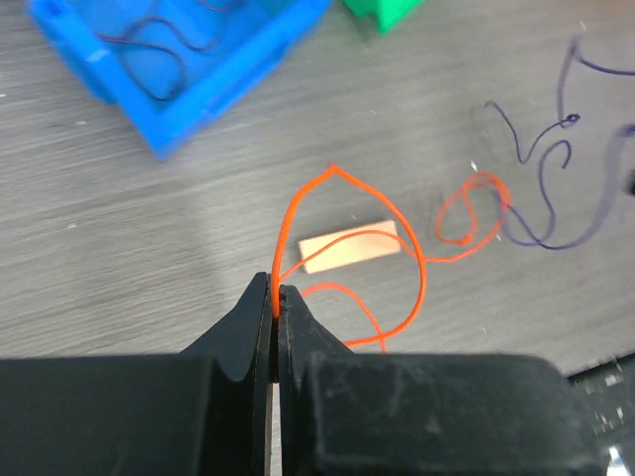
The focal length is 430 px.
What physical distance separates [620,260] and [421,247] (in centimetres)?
19.3

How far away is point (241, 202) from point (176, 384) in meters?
0.289

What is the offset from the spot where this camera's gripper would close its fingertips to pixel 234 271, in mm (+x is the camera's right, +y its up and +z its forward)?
(-46, -6, 162)

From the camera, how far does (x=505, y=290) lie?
0.368 m

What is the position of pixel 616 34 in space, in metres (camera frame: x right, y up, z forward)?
(0.274, 0.188, 0.414)

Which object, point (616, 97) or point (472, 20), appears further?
point (616, 97)

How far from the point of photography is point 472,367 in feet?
0.115

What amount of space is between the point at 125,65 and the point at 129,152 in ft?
0.203

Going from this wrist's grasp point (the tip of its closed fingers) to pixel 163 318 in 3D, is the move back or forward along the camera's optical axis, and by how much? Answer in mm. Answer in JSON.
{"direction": "forward", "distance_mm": 147}

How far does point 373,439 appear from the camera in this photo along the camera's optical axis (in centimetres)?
3.1

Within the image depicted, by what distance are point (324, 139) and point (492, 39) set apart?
17.9 centimetres

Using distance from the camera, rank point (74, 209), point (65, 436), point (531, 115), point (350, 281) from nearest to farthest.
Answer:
1. point (65, 436)
2. point (74, 209)
3. point (350, 281)
4. point (531, 115)

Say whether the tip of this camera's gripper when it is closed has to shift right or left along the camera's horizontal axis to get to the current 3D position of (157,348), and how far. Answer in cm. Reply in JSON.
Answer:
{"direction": "left", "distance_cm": 9.8}

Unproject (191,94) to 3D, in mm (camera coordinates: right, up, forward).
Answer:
(-77, 88, 256)

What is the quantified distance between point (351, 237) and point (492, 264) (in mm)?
130

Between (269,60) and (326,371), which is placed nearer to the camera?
(326,371)

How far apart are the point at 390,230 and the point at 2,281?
0.901ft

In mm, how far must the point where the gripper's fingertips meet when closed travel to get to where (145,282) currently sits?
181

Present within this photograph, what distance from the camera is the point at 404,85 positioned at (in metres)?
0.355

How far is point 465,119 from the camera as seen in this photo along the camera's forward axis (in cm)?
36.8

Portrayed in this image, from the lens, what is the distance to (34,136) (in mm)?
280

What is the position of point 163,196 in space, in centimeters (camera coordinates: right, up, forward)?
(-11.1, 3.0, 30.1)

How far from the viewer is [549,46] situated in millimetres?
394

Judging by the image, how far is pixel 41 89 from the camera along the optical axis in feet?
0.929

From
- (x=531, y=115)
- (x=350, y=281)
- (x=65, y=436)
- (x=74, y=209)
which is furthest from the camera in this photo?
(x=531, y=115)

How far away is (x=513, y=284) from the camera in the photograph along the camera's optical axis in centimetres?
37.0

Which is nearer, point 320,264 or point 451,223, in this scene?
point 320,264
